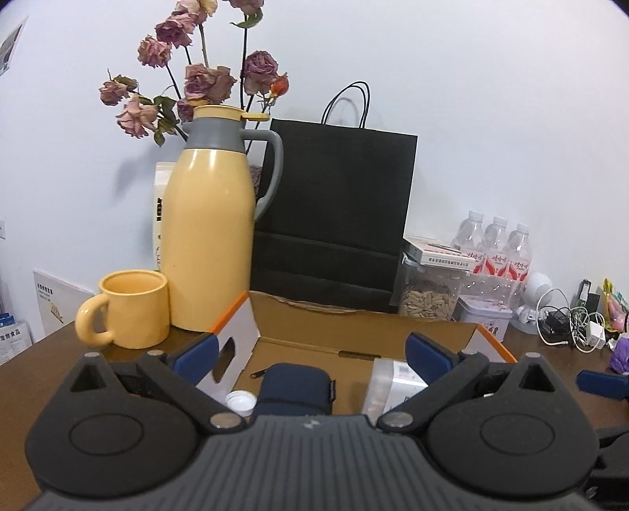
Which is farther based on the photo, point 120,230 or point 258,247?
point 120,230

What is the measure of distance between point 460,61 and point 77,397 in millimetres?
739

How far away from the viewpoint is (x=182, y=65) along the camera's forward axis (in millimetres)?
537

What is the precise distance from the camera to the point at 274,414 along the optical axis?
0.22m

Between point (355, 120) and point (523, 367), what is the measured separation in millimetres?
563

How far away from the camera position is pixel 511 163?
50.8 centimetres

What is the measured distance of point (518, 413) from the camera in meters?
0.05

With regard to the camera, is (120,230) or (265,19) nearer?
(265,19)

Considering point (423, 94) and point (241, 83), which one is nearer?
point (241, 83)

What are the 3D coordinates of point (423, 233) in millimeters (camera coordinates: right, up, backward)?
(229, 59, -573)

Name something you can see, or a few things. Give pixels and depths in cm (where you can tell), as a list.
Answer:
- black paper bag (334,212): 48.0 cm
- clear plastic bottle (389,383)
- small white cap (241,401): 25.1 cm
- yellow mug (130,309): 29.6 cm
- dark blue pouch (295,389): 25.7 cm

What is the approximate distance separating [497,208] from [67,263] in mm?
1239

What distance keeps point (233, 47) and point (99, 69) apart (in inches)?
18.84

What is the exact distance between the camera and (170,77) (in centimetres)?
54.6

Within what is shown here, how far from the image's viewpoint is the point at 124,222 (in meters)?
0.66

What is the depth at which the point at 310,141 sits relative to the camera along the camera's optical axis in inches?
18.32

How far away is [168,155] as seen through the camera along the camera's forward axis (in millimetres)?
602

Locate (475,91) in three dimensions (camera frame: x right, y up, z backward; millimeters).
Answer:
(352, 368, -482)
